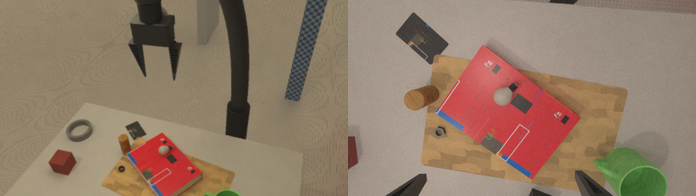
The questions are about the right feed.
Query: how far away is the point at (648,159) from the camera in this shot
Result: About 50.3 cm.
Query: I'd like to know which is nearer the camera: the cylinder located at (421,97) or the mug located at (636,179).
Result: Going with the cylinder.
Query: At what distance from the camera does the card located at (421,38) appear?
Result: I'd say 45.9 cm.
Query: Quick one: depth of the book located at (512,123)?
Result: I'd say 45.2 cm.
Query: Based on this photo, what's the distance between the cylinder located at (421,97) and the nut located at (437,134)?
Result: Somewhere around 11.1 cm.
Query: For this photo, is the nut located at (437,134) or the bulb located at (505,94) closer to the camera?
Result: Should be the bulb.
Query: Based on this photo, what's the distance between the card located at (421,38) and the point at (521,132)?
Result: Approximately 25.7 cm.
